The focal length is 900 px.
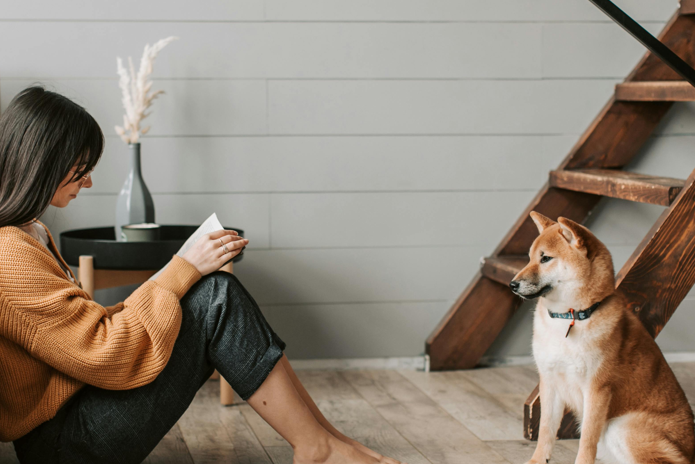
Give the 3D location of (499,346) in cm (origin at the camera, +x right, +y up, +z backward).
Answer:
(51, -38, -303)

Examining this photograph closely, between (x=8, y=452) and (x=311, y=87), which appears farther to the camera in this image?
(x=311, y=87)

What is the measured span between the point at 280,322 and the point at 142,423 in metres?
1.20

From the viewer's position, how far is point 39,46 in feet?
8.75

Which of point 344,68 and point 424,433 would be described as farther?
point 344,68

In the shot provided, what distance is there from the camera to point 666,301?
7.50 ft

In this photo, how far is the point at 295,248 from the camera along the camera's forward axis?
2.88 m

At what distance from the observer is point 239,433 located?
89.2 inches

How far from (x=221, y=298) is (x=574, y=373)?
29.7 inches

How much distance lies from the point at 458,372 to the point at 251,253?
0.77 meters

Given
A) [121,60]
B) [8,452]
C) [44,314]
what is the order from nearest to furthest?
1. [44,314]
2. [8,452]
3. [121,60]

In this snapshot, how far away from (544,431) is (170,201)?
1.37m

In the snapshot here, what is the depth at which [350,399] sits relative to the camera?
8.49 ft

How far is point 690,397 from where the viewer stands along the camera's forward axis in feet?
8.61

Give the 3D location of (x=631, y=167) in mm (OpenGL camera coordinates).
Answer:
(949, 217, -3032)

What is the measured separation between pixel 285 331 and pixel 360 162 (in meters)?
0.59

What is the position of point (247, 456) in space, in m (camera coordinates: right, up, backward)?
(-0.23, -0.52, -2.08)

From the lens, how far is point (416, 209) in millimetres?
2930

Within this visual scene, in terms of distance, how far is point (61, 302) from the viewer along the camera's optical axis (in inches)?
61.5

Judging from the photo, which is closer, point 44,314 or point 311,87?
point 44,314

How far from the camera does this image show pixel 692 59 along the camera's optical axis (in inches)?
118

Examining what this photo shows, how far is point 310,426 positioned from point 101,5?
4.99 feet

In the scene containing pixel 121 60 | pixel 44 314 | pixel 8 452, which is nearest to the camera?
pixel 44 314
